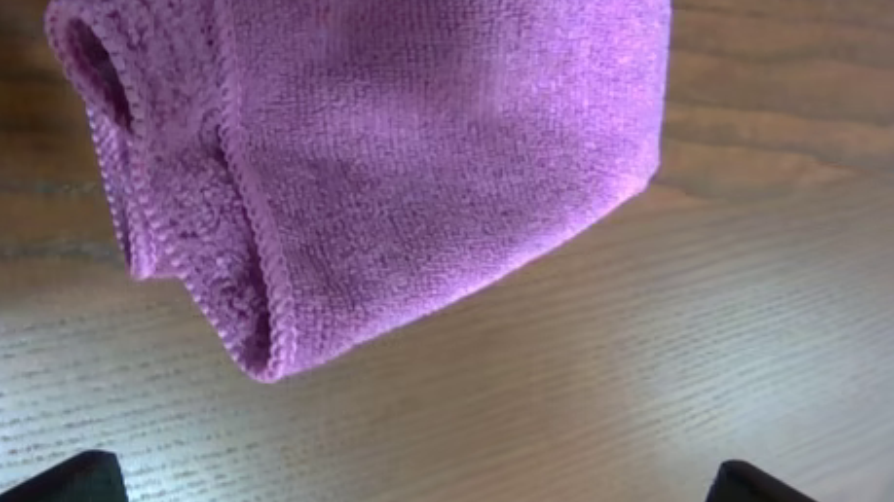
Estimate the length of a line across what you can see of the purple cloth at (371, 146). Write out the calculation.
Real span ≈ 14.0 cm
Edges: (98, 146), (657, 146)
Apparent span = 657 − 98 = 559 px
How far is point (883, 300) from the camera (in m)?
0.321
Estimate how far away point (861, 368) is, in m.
0.326
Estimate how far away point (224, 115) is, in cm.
12.4
